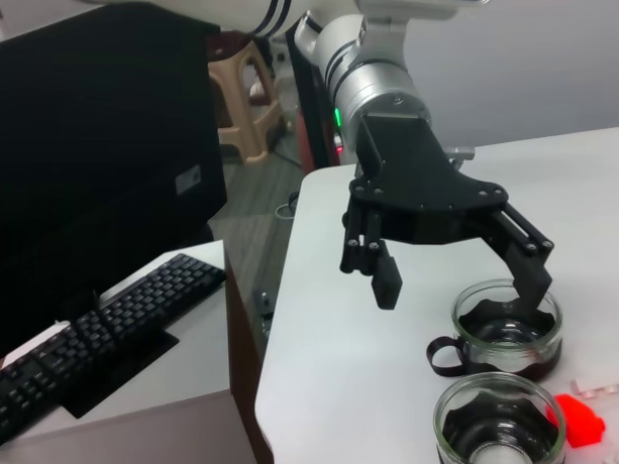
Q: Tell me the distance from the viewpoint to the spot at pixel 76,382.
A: 823 mm
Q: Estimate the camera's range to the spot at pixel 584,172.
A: 646 mm
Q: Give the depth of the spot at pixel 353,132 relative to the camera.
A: 407 mm
